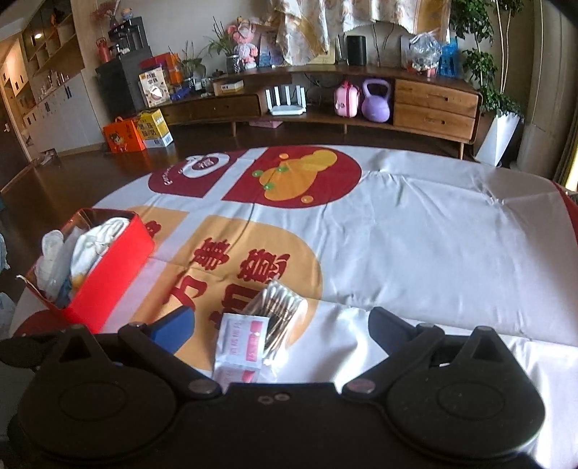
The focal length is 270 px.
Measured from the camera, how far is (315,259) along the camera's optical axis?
13.27 inches

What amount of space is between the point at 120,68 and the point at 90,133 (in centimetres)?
111.1

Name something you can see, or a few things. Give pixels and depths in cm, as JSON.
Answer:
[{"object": "sachets", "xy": [242, 346], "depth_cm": 24.4}, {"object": "cloth-covered table", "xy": [434, 253], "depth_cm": 31.8}, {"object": "swab bag", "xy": [278, 310], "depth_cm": 25.9}, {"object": "red box", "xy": [108, 274], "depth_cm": 30.4}, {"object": "purple kettlebell", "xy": [376, 101], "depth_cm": 135.2}]

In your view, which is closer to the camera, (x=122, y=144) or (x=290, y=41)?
(x=290, y=41)

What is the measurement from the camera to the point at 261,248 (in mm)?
363

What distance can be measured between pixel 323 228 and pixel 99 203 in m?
0.528

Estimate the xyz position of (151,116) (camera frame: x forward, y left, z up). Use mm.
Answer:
(1776, 1045, 1029)

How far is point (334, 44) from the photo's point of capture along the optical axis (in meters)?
1.361

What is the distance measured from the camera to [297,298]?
26.1cm

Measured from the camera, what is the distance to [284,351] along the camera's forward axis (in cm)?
24.7

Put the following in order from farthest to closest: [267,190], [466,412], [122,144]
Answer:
[122,144], [267,190], [466,412]

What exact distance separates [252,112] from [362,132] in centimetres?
75.8

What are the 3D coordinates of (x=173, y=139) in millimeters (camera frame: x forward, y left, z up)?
(2059, 937, 920)

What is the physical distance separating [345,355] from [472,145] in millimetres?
1750

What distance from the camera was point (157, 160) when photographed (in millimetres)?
1851

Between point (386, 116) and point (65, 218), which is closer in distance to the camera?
point (386, 116)

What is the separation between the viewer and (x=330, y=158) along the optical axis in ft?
1.682

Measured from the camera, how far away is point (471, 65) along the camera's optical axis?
104.7 centimetres
